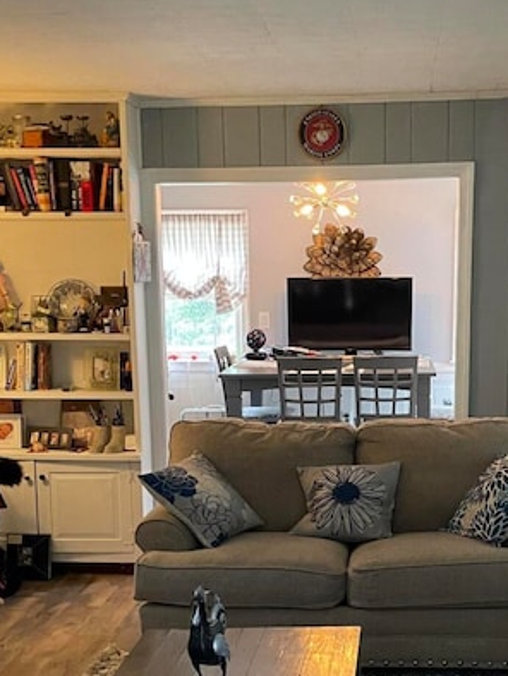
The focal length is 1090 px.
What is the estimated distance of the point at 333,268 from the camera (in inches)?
376

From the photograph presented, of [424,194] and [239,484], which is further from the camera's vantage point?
[424,194]

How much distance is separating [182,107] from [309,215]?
379 cm

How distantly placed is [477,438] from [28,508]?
8.17ft

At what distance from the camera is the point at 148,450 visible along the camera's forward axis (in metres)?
5.73

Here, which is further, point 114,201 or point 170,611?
point 114,201

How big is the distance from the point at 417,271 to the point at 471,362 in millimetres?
4184

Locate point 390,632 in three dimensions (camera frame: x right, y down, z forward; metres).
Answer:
(0.50, 1.08, 3.88)

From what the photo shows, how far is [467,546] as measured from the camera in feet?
13.1

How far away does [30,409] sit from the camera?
604 centimetres

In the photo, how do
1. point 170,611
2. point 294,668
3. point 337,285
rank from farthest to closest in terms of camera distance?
1. point 337,285
2. point 170,611
3. point 294,668

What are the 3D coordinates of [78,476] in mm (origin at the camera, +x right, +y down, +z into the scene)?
(-907, 719, 5684)

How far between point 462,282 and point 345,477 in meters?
1.64

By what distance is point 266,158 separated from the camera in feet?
19.0

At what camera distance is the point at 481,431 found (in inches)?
178

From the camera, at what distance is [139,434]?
5.69 meters

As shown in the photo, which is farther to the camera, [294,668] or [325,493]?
[325,493]

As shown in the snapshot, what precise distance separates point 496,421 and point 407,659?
3.91 feet

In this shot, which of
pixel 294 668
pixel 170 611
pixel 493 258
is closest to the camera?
pixel 294 668

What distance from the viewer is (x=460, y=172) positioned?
5.58 metres

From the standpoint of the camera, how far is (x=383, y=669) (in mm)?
3914

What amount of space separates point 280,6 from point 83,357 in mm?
2780

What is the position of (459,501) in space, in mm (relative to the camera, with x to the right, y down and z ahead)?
(837, 667, 4368)
